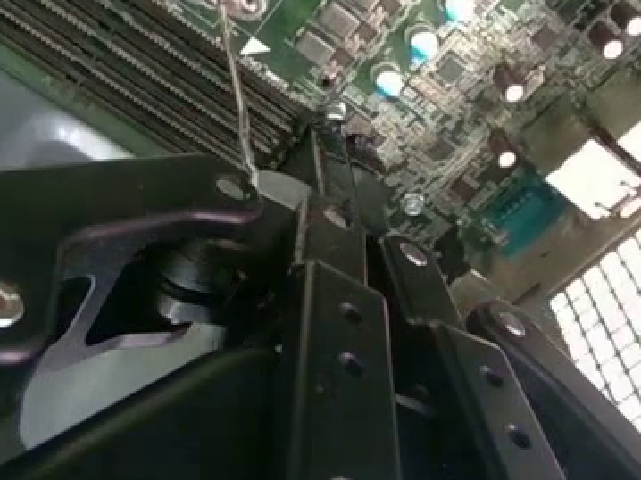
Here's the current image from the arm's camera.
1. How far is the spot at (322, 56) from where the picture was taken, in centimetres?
19.8 cm
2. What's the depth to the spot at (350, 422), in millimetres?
74 mm
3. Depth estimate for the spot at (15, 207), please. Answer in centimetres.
8.1 cm
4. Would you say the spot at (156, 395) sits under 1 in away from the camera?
No
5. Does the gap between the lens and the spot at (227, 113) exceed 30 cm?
No
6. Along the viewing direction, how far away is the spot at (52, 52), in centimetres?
20.3 cm
